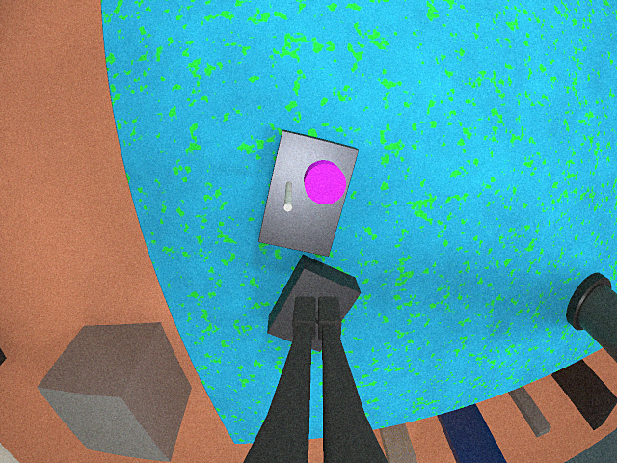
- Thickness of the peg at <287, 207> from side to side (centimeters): 0.5
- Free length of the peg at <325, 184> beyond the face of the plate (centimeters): 1.8
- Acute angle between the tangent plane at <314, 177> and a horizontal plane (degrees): 1
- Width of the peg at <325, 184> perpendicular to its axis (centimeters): 3.1
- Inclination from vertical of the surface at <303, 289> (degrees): 90
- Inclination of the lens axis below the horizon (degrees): 69
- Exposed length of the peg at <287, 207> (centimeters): 6.5
